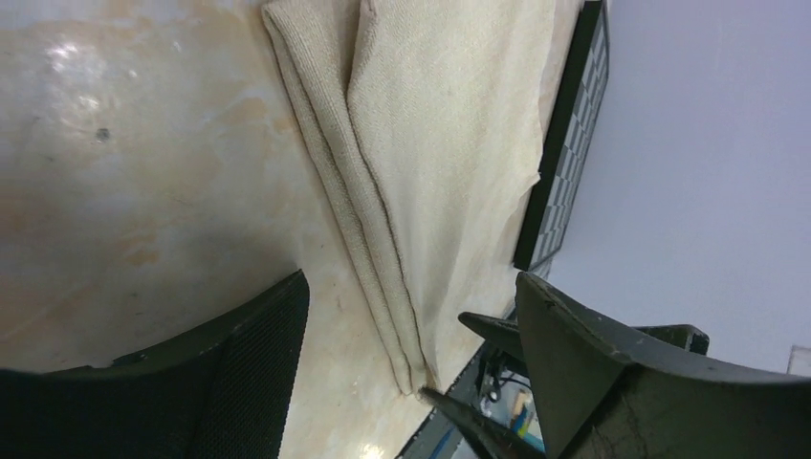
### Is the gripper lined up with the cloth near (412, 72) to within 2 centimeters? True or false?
false

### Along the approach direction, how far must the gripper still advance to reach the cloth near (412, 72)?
The axial distance from the jaws to the cloth near (412, 72) is 7.8 centimeters.

